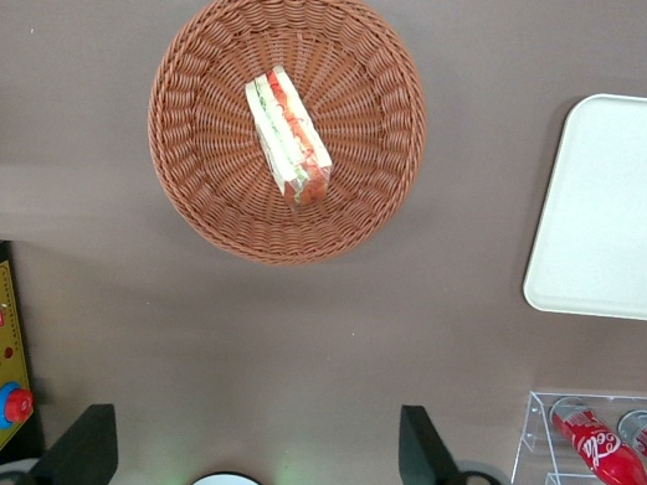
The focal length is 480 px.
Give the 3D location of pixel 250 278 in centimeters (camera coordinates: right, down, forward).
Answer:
(-9.4, 4.6, 61.4)

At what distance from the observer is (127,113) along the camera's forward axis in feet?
1.808

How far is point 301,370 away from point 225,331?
0.116 metres

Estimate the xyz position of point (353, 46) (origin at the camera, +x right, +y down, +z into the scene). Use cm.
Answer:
(3.1, -20.8, 52.1)

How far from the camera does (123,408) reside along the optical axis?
66.6cm

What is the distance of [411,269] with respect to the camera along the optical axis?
616 millimetres

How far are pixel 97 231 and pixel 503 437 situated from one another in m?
0.626

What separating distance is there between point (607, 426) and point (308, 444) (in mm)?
419

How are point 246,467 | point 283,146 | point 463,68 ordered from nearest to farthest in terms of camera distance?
point 283,146 → point 463,68 → point 246,467

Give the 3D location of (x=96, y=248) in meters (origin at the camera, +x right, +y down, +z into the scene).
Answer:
(-0.289, 0.008, 0.596)

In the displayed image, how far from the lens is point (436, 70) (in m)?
0.549

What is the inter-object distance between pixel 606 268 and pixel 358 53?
0.409 m

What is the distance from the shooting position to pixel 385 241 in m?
0.605

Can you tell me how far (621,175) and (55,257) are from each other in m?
0.702

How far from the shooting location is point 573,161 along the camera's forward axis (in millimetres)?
582

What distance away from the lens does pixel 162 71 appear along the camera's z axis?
1.594 feet

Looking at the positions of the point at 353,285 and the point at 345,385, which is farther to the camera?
the point at 345,385

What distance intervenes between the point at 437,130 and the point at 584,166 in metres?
0.180

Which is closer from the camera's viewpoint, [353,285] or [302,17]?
[302,17]

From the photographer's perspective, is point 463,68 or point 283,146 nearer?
point 283,146

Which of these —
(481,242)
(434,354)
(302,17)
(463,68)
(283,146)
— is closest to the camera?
(283,146)

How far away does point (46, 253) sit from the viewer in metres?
0.595

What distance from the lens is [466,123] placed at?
0.566 meters
